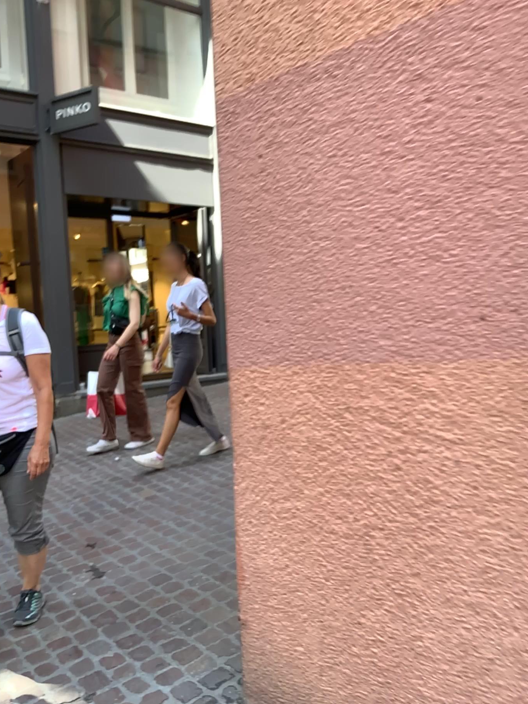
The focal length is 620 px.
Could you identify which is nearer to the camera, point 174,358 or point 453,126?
point 453,126

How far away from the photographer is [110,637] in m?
2.38

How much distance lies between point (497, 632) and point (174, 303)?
3.76 meters

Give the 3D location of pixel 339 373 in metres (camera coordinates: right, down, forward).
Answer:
(0.19, 0.05, 1.59)

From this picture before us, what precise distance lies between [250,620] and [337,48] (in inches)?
63.2

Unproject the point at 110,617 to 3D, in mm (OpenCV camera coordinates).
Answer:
(-623, 1079, 2526)

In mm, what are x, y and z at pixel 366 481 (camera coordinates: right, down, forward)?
(256, 323, 1560)

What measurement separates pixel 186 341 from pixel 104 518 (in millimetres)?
1564

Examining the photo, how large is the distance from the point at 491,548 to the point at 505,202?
73 cm

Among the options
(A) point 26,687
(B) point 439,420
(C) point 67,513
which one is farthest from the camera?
(C) point 67,513

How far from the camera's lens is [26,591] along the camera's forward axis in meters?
2.70

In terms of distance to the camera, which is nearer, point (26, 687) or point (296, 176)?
point (296, 176)

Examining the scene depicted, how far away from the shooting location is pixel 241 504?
6.16 feet

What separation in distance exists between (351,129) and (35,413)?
5.37ft

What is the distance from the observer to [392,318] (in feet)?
4.82

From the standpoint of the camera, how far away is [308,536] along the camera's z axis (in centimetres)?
171

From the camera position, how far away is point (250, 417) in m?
1.82

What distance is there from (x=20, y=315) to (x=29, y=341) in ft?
0.42

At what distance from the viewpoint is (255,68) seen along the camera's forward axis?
1680 mm

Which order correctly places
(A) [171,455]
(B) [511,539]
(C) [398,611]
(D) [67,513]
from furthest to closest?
(A) [171,455] → (D) [67,513] → (C) [398,611] → (B) [511,539]

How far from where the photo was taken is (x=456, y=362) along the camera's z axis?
4.48 feet

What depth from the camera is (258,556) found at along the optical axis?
6.02 ft
